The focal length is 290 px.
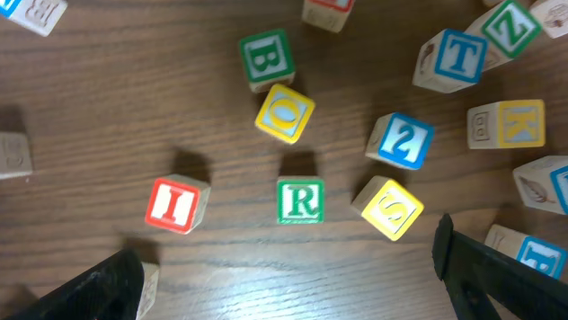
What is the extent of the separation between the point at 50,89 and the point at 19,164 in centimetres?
5.9

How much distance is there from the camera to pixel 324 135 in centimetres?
21.7

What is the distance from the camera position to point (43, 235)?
21.5cm

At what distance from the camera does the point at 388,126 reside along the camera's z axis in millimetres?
187

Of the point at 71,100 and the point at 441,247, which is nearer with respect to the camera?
the point at 441,247

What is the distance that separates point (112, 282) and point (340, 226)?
0.547ft

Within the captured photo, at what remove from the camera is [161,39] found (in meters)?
0.214

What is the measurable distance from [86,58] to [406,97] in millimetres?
240

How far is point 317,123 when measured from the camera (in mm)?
216

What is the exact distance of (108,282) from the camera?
0.249 feet

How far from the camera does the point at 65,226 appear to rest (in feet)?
0.707

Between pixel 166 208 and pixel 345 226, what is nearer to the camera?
pixel 166 208

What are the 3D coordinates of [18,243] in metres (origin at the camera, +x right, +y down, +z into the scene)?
(-0.200, 0.063, 0.215)

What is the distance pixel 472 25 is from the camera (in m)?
0.202

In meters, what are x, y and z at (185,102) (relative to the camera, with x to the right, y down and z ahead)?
(-0.073, -0.042, 0.214)

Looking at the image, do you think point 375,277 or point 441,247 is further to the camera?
point 375,277

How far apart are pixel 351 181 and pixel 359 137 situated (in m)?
0.033

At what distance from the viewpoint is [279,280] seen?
219mm

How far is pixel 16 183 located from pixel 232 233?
166mm

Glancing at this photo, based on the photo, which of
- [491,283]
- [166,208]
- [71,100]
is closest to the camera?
[491,283]

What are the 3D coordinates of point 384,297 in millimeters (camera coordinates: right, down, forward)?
(76, 105, 220)

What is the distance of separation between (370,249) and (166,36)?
220 millimetres

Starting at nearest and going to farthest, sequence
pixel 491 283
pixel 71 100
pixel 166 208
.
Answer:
pixel 491 283 → pixel 166 208 → pixel 71 100
